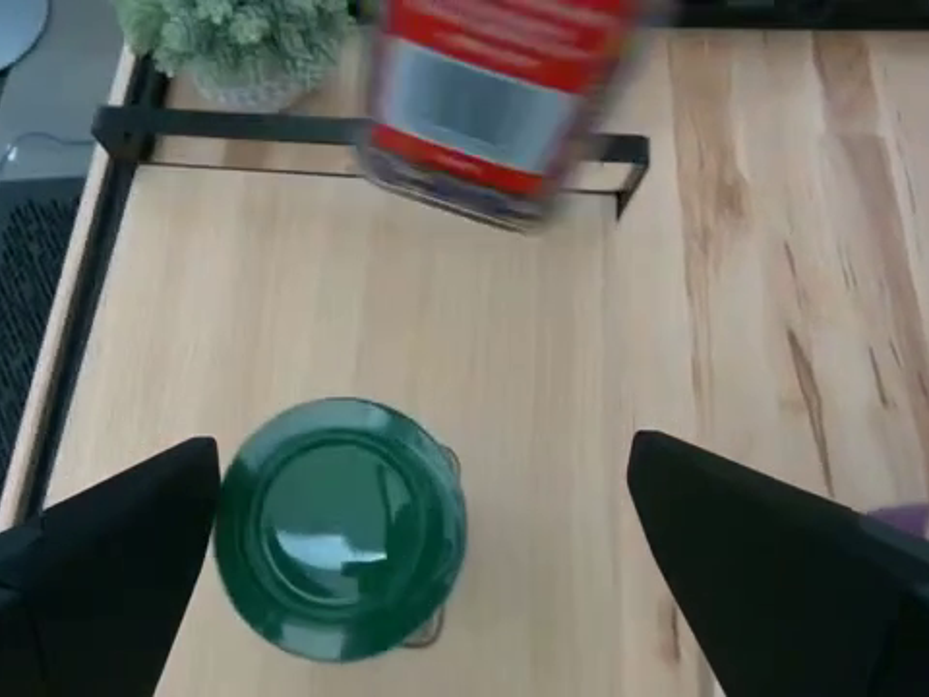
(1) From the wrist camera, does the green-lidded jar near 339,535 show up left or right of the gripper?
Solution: Left.
